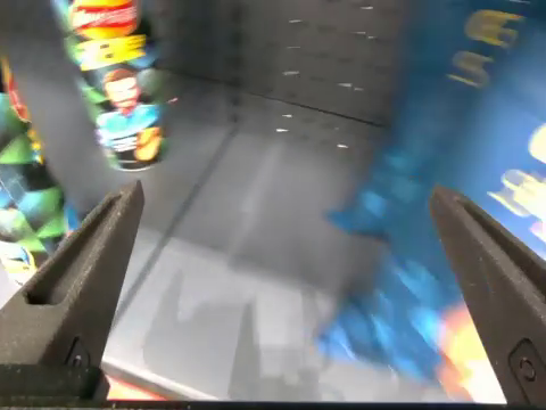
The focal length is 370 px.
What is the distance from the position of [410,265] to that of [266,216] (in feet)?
0.58

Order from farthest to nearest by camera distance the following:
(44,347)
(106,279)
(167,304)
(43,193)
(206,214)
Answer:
1. (206,214)
2. (167,304)
3. (43,193)
4. (106,279)
5. (44,347)

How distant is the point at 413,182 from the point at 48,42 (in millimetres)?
491

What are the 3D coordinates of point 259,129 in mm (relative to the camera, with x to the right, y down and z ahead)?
(-15, -89, 438)

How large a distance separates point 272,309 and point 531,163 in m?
0.21

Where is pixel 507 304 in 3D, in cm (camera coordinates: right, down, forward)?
(5.4, 2.3, 8.6)

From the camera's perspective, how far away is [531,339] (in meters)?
0.08

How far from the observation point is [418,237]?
224mm

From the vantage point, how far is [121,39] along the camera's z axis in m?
0.29

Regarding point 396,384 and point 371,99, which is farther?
point 371,99

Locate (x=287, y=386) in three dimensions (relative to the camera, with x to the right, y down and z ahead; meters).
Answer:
(0.011, 0.132, 0.270)

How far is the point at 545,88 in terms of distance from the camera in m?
0.17

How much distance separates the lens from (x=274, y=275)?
0.33 metres

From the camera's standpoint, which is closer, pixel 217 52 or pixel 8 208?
pixel 8 208

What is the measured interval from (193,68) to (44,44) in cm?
23.3

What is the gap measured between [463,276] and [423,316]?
13.7cm

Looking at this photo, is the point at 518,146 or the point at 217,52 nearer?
the point at 518,146

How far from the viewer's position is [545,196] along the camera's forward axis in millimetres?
182

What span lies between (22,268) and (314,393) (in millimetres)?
228

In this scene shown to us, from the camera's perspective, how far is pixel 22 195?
220 mm

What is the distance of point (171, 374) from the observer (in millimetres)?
269

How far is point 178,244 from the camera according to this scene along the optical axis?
348mm

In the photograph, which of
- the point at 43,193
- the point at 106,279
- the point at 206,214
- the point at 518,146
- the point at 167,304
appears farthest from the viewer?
the point at 206,214
